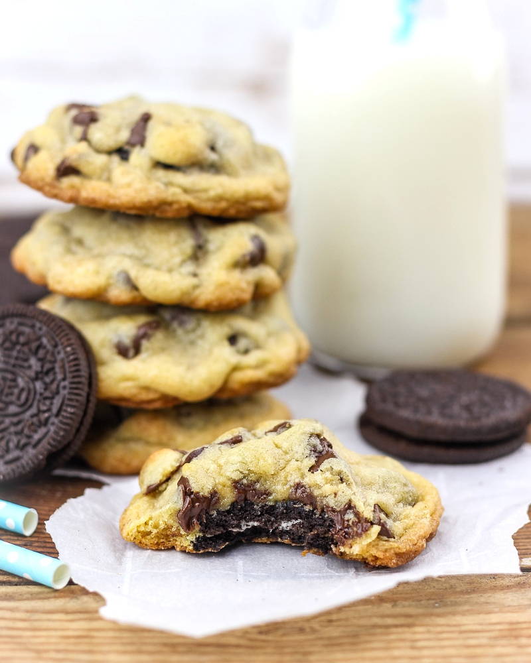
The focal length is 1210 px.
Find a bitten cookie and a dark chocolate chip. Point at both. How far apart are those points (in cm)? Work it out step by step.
Bitten cookie: at (282, 496), depth ≈ 27.8 cm
Dark chocolate chip: at (194, 506), depth ≈ 27.6 cm
Difference across the image ≈ 2.0 cm
Depth difference = 27.8 − 27.6 = 0.2 cm
Total distance = √(difference across the image² + depth difference²) = √(2.0² + 0.2²) = 2.0 cm
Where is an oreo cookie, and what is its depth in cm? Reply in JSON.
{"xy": [436, 449], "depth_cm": 33.3}
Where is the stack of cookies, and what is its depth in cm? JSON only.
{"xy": [166, 269], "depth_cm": 31.5}
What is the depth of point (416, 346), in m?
0.40
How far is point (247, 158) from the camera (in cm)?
32.8
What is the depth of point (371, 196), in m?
0.38
